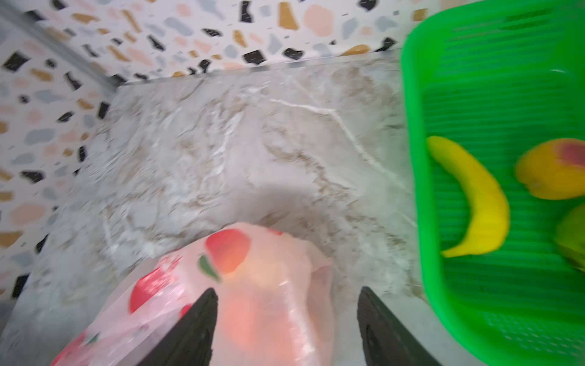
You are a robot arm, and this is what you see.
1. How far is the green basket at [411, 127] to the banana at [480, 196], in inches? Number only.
4.6
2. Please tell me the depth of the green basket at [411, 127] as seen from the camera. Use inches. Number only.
9.3
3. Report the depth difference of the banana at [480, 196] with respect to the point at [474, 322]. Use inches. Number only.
1.9
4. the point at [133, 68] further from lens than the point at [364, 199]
yes
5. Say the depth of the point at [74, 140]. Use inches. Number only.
24.1
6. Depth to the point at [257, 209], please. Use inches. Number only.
14.6
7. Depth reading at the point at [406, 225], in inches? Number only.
11.5
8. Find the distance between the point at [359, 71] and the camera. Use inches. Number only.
15.7
